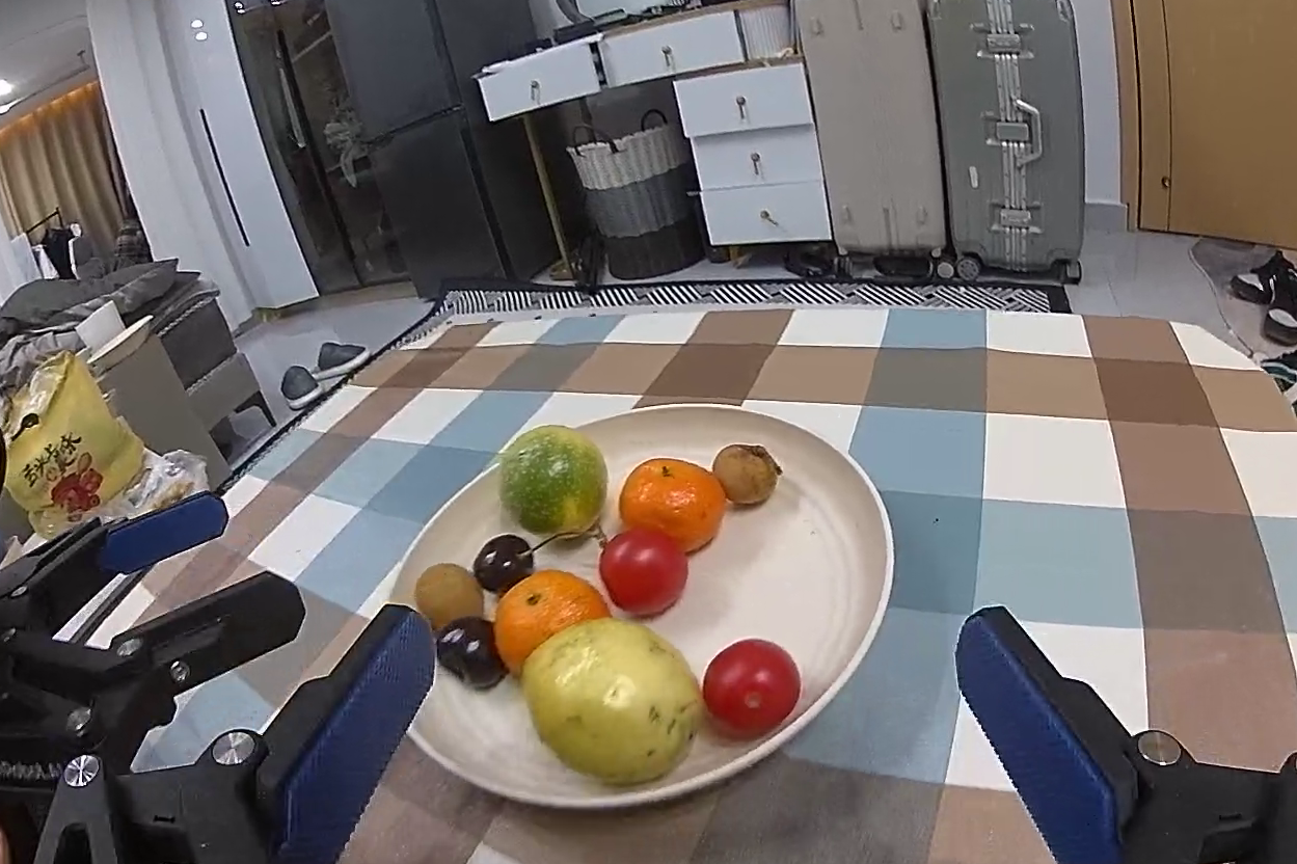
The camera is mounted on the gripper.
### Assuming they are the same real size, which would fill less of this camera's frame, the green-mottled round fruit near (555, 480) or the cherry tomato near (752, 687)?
the green-mottled round fruit

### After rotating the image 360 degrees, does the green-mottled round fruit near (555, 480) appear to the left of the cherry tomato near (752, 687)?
yes

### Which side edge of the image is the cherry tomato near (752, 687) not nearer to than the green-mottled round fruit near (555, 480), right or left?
left

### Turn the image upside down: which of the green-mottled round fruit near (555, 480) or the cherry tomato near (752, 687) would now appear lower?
the green-mottled round fruit

